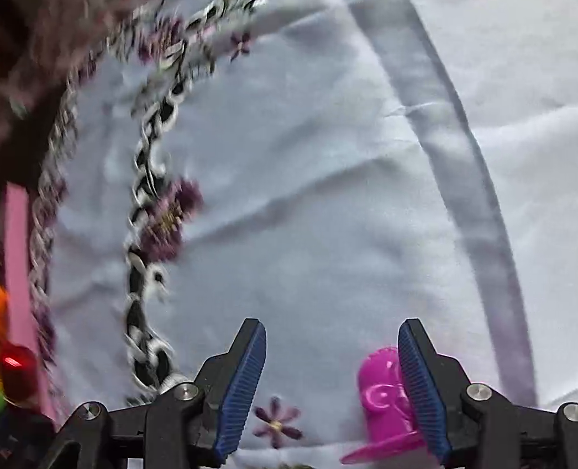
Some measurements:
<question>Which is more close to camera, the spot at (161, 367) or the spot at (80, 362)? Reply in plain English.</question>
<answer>Looking at the spot at (161, 367) and the spot at (80, 362), what sits nearer the lens is the spot at (161, 367).</answer>
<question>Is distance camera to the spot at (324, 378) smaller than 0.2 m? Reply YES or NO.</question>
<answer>YES</answer>
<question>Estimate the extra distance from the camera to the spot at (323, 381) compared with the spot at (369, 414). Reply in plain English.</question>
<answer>The distance from the camera to the spot at (323, 381) exceeds that to the spot at (369, 414) by 0.04 m.</answer>
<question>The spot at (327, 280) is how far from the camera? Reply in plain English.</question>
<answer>Measured from the camera, the spot at (327, 280) is 0.17 m away.</answer>
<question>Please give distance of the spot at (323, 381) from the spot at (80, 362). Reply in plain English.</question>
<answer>distance from the spot at (323, 381) to the spot at (80, 362) is roughly 0.21 m</answer>
